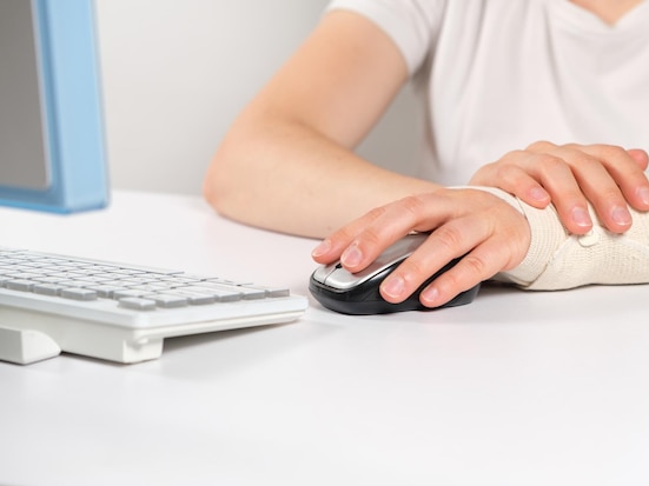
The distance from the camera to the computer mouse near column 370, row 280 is eighty-nine centimetres.
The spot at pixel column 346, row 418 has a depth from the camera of seventy-two centimetres.
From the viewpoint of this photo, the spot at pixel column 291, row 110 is one hundred twenty-nine centimetres away.
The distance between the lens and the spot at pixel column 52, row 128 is seventy-one centimetres.
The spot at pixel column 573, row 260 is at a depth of ninety-six centimetres.
